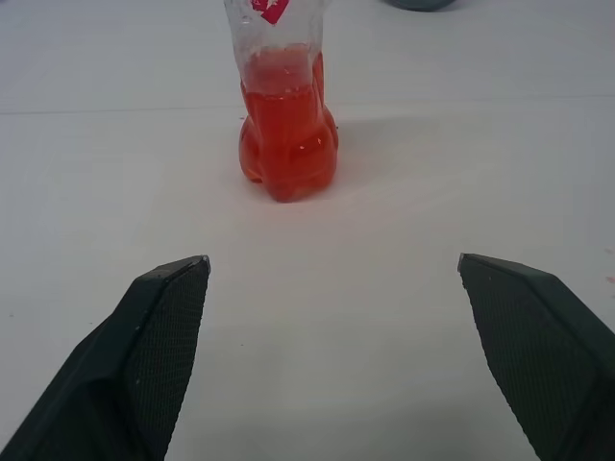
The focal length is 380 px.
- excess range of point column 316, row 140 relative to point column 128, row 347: 5 inches
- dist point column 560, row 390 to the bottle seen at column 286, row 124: 6 inches
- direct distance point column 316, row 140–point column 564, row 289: 6 inches
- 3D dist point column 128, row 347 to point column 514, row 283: 3 inches
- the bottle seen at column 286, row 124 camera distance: 7 inches
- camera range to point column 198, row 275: 4 inches
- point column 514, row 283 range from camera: 3 inches
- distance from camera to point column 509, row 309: 3 inches
